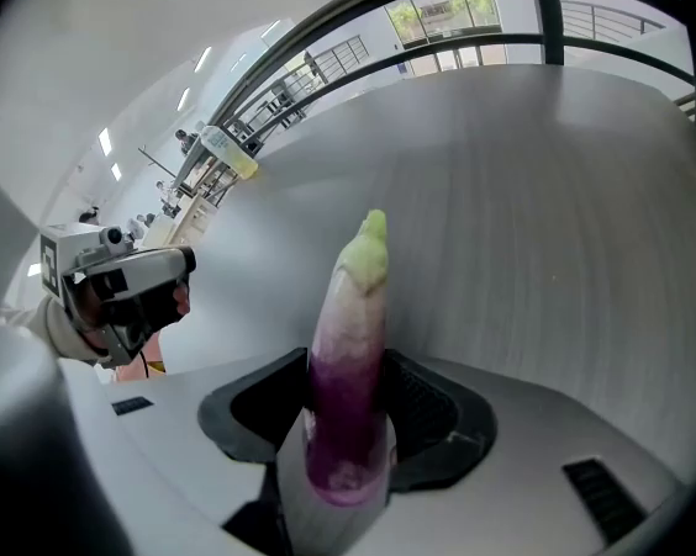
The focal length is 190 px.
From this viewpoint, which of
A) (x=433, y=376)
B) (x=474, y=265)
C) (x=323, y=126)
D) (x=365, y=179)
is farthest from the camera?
(x=323, y=126)

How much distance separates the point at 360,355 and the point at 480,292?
87mm

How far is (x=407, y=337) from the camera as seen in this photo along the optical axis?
0.121 meters

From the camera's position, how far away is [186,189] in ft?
4.375

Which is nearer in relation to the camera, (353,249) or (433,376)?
(433,376)

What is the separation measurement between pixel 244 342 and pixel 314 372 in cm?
15.4

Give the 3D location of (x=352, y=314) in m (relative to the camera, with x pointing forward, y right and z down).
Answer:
(0.088, 0.002, 0.018)

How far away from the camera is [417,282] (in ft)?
0.428

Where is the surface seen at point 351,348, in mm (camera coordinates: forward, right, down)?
(85, 1, 33)

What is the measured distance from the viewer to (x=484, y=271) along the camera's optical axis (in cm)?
10.9

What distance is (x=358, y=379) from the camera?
0.276ft

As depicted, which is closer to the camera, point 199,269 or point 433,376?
point 433,376

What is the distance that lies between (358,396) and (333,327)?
37 millimetres

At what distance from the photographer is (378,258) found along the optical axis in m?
0.095

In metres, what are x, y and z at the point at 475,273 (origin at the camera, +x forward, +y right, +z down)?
(0.112, 0.087, -0.002)

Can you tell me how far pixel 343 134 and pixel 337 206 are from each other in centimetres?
18.8

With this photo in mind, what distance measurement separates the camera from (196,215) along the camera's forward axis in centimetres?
119.0

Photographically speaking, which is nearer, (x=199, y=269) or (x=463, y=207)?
(x=463, y=207)

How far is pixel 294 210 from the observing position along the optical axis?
252mm

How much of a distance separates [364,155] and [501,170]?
171mm

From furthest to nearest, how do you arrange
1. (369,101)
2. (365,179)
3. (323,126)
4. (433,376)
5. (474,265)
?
1. (323,126)
2. (369,101)
3. (365,179)
4. (474,265)
5. (433,376)

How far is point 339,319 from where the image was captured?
8.8 centimetres

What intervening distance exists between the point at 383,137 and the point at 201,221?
1.644 m
